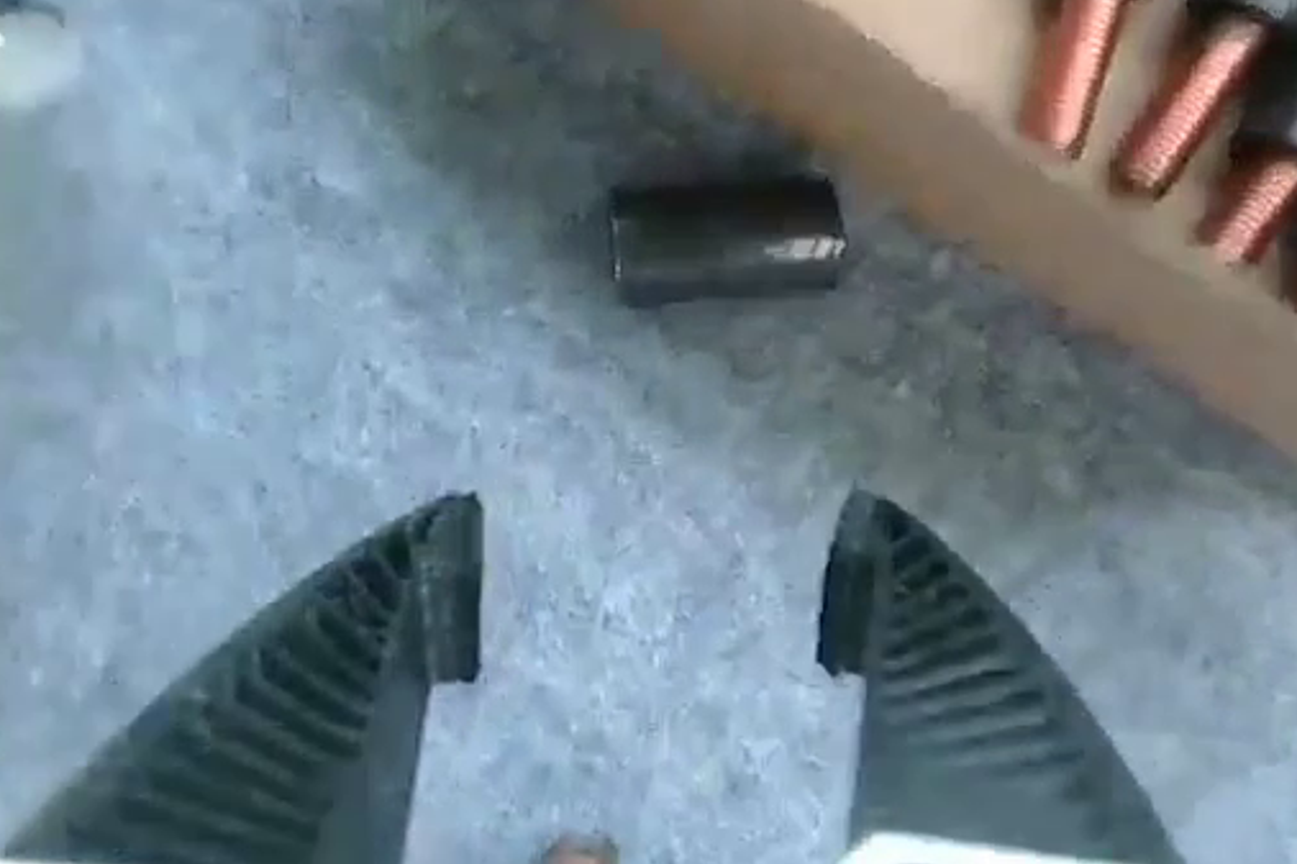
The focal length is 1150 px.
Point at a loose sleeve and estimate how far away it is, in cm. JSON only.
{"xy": [729, 239], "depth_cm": 18.3}
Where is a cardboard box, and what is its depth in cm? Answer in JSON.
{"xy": [877, 126], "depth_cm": 16.5}
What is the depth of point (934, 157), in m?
0.162
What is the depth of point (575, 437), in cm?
19.0
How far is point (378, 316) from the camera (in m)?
0.195
